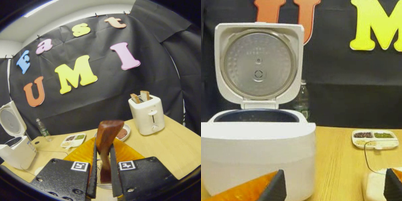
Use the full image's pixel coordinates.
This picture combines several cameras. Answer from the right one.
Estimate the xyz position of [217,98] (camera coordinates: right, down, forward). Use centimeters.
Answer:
(-45.1, -0.1, 107.9)

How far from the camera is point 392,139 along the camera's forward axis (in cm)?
66.5

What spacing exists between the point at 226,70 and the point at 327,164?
384 millimetres

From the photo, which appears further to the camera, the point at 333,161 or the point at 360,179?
the point at 333,161

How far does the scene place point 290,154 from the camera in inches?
13.30

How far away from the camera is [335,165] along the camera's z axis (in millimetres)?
539

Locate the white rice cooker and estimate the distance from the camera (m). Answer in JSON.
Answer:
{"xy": [251, 157], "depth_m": 0.322}

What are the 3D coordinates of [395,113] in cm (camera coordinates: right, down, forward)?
(41.5, 7.4, 89.2)

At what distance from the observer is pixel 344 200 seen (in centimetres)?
38.3

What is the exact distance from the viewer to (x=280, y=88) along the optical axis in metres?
0.578

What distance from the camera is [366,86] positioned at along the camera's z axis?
90.4 centimetres

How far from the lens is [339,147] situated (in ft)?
2.162

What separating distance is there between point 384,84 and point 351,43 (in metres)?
0.251

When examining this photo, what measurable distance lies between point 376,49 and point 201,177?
84.9 cm

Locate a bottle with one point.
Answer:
(300, 98)

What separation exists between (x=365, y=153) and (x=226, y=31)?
0.544 m

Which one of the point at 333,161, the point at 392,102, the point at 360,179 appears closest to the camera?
the point at 360,179

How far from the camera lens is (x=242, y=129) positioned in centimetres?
33.8

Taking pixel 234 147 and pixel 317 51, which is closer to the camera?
pixel 234 147

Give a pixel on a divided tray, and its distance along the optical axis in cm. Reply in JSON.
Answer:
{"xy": [374, 138], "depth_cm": 69.2}
